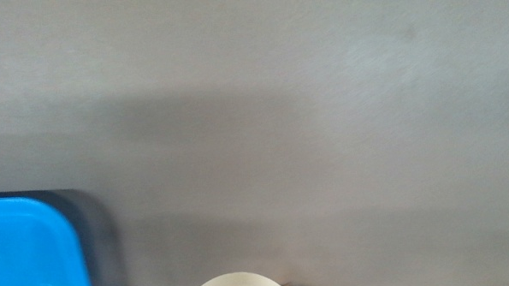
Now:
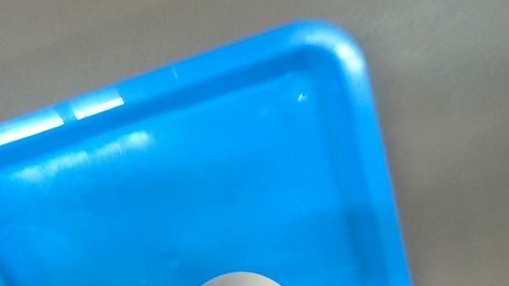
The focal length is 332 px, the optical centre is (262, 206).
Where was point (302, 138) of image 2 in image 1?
[53, 261]
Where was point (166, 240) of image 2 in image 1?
out of view
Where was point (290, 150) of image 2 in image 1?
[43, 267]
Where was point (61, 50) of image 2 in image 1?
out of view
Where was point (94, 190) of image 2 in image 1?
out of view
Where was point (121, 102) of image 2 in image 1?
out of view
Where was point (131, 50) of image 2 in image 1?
out of view
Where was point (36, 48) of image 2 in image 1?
out of view
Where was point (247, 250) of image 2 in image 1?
out of view
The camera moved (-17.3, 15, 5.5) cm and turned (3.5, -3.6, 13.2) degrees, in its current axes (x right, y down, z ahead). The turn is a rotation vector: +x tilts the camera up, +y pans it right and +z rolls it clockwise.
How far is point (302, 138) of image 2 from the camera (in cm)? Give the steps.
In image 1: (53, 261)
Lens distortion: small
Without the rotation = (53, 261) rotated by (-3.5, 3.6, -13.2) degrees = (98, 323)
Shift in x = 98 − 302 = -204 px
Pixels from centre = 98 − 262 = -164 px
Depth = (focal length × move right − pixels from centre × move ahead) ÷ shift = (332 × (-17.3) − (-164) × 5.5) ÷ (-204) = (-5743.6 − (-902)) ÷ (-204) = -4841.6 ÷ (-204) = 23.7 cm
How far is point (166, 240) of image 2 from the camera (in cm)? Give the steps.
In image 1: out of view, so can't triangulate
Depth ≈ 25.8 cm
